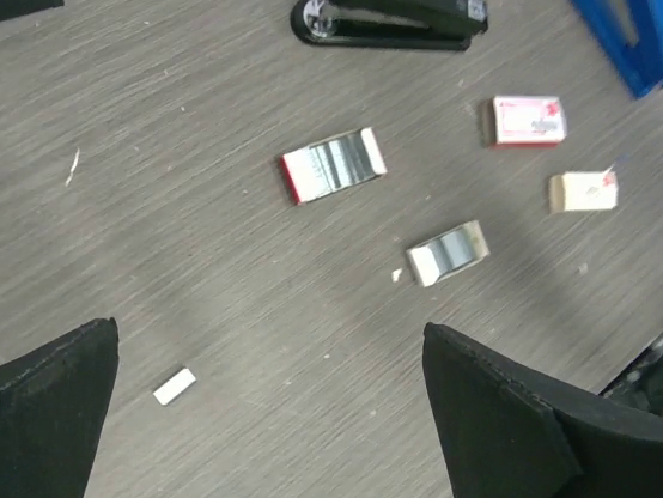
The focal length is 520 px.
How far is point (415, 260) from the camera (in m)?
0.384
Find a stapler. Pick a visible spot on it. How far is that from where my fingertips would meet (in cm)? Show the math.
Where the fingertips would meet: pixel (268, 330), depth: about 14.9 cm
Stapler: pixel (384, 4), depth: about 34.6 cm
Ahead = object depth - fingertip depth = 34.6 - 14.9 = 19.7 cm
Right of the fingertips: about 7.5 cm
Down from the fingertips: about -19.5 cm
Distance = sqrt(ahead^2 + right^2 + down^2) = sqrt(19.7^2 + 7.5^2 + (-19.5)^2) = 28.7 cm
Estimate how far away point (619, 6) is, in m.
0.472
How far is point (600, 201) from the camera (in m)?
0.438
